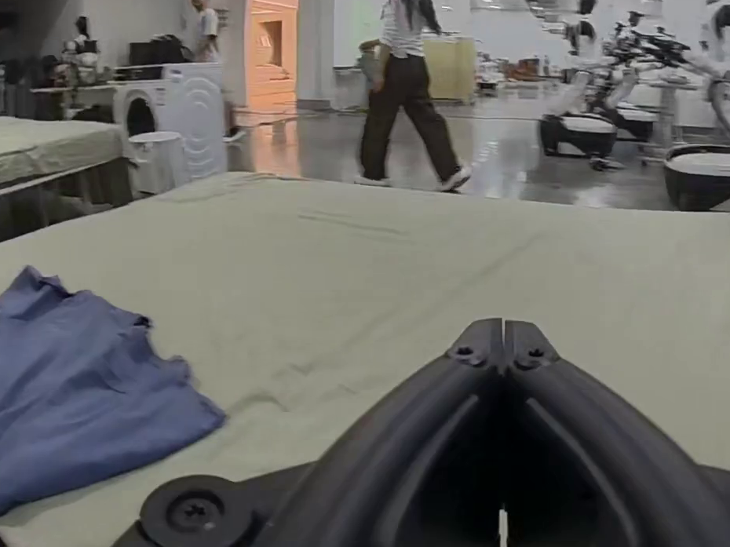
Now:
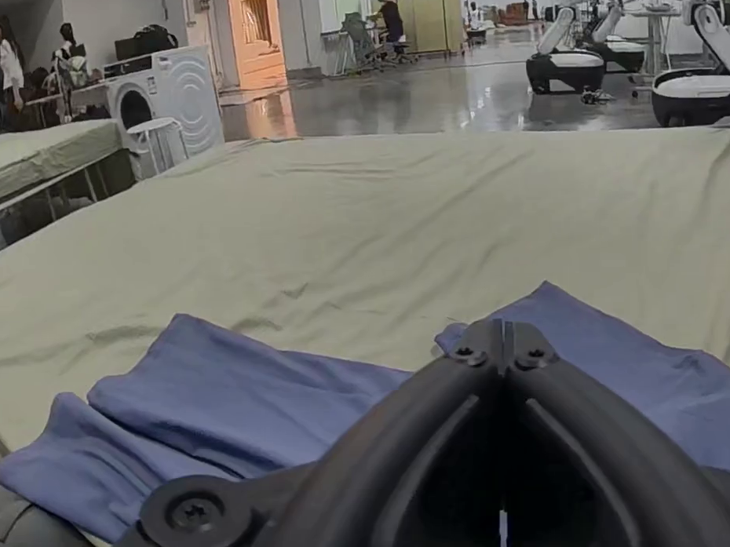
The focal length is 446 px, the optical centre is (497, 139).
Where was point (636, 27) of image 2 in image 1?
[649, 96]
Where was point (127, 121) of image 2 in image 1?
[131, 128]
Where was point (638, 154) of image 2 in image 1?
[666, 242]
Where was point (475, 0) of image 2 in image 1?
[488, 52]
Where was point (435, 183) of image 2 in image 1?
[454, 253]
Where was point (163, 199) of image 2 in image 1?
[161, 226]
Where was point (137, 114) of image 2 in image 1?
[142, 124]
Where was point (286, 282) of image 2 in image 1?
[293, 353]
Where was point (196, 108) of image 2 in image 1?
[202, 127]
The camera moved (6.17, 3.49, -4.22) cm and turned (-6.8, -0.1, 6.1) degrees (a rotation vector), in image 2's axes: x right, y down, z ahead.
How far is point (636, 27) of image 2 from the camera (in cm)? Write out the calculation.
Match in image 1: (649, 96)
Lens distortion: too large to triangulate
Depth by eye ≈ 540.6 cm
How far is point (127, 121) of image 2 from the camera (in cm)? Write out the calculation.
Match in image 1: (131, 128)
Lens distortion: too large to triangulate
Depth by eye ≈ 232.5 cm
